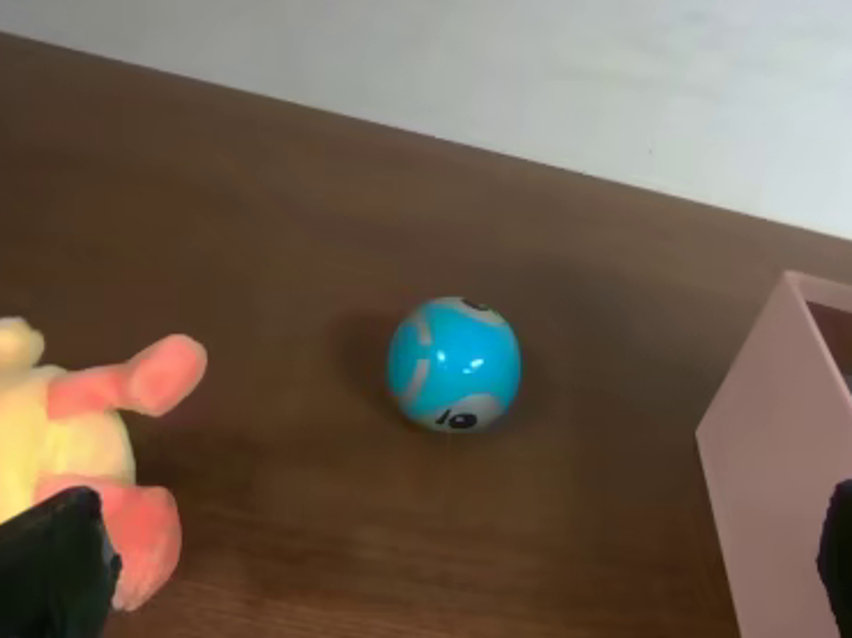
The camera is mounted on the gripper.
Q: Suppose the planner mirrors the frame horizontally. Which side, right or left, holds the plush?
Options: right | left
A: right
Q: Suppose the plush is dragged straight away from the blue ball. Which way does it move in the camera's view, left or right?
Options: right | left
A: left
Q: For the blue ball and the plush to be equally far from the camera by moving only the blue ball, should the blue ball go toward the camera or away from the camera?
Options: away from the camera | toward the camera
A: toward the camera
